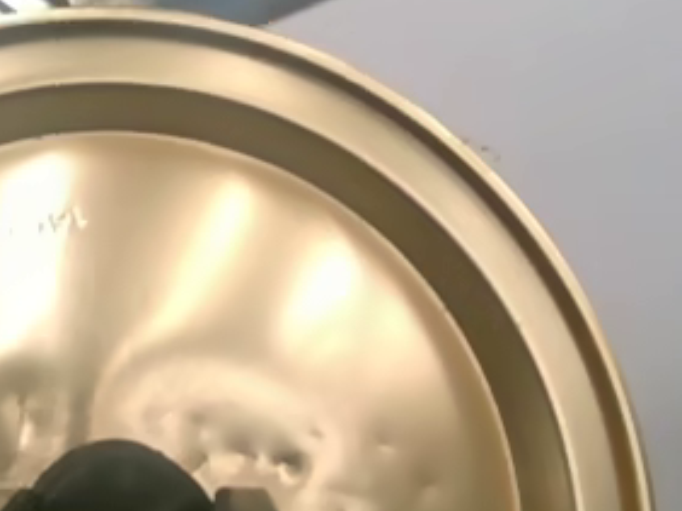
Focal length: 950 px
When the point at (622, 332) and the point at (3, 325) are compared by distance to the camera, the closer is the point at (3, 325).
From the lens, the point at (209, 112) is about 15.5 cm away.
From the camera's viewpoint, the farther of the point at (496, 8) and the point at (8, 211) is the point at (496, 8).
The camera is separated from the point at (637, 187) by 50.9 cm.
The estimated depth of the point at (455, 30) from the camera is 49.9 cm.
